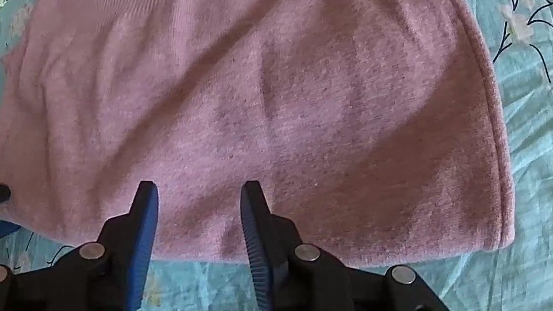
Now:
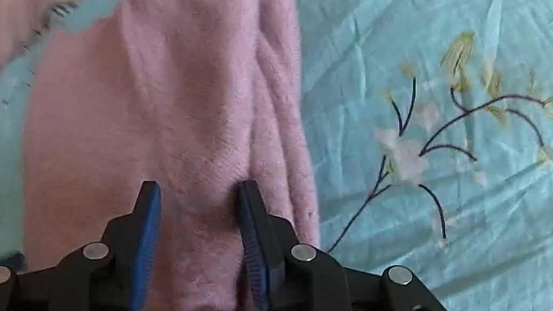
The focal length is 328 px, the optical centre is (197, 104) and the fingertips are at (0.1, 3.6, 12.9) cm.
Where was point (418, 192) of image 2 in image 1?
[530, 49]
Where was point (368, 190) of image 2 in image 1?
[498, 45]
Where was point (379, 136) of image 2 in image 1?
[500, 8]
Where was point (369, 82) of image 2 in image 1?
out of view
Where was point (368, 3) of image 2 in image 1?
out of view
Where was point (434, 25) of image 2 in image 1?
out of view
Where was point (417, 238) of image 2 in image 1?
[533, 82]
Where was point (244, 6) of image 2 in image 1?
out of view
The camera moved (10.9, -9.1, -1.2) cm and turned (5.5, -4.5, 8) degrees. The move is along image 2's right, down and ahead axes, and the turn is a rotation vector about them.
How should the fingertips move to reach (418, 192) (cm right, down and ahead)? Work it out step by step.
Same point in image 1: (530, 49)
Lens distortion: too large to triangulate
Depth ≈ 11.7 cm
Right of the camera ≈ 9.8 cm
Down from the camera ≈ 3.9 cm
From the fingertips = (right, down, depth) - fingertips = (9.8, 3.9, 11.7) - (0.1, 3.6, 12.9) = (9.7, 0.3, -1.2) cm
If I closed now, would that point be between the fingertips? no
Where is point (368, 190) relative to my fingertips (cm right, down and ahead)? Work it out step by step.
Same point in image 1: (498, 45)
Lens distortion: too large to triangulate
Depth ≈ 13.5 cm
Right of the camera ≈ 8.1 cm
Down from the camera ≈ 4.0 cm
From the fingertips = (right, down, depth) - fingertips = (8.1, 4.0, 13.5) - (0.1, 3.6, 12.9) = (8.0, 0.4, 0.6) cm
If I closed now, would that point be between the fingertips? no
